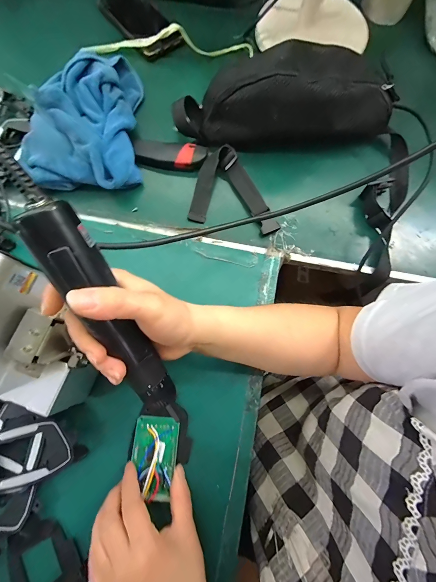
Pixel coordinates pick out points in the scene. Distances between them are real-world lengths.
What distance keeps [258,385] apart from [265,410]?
0.377 ft

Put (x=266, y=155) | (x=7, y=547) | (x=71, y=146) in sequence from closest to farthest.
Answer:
1. (x=7, y=547)
2. (x=71, y=146)
3. (x=266, y=155)

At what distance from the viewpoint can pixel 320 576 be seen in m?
0.252

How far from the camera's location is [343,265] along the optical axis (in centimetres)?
36.2

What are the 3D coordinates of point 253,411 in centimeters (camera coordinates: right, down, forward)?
(4.3, 14.7, 31.0)

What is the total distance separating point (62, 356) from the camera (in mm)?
238

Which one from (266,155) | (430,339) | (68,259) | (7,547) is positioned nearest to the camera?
(68,259)

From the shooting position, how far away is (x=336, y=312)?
12.35 inches

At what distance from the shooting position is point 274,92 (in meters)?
0.338

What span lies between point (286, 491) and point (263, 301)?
0.795 ft

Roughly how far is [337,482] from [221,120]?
0.469 meters

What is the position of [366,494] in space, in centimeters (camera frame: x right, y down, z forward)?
(12.9, 17.7, 22.1)

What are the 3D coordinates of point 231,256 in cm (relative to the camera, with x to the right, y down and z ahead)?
(1.8, -4.9, 35.7)

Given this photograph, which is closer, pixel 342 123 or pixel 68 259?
pixel 68 259

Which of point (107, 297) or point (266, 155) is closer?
point (107, 297)

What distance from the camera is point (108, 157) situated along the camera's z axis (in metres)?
0.343

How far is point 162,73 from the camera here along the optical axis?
0.442 m

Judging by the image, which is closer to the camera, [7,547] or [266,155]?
[7,547]

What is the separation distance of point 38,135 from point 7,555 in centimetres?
50.5

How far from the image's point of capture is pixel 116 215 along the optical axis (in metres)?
0.383

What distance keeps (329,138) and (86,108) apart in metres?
0.354

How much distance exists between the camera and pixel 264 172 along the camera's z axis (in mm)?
427

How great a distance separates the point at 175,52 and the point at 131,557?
0.689 m
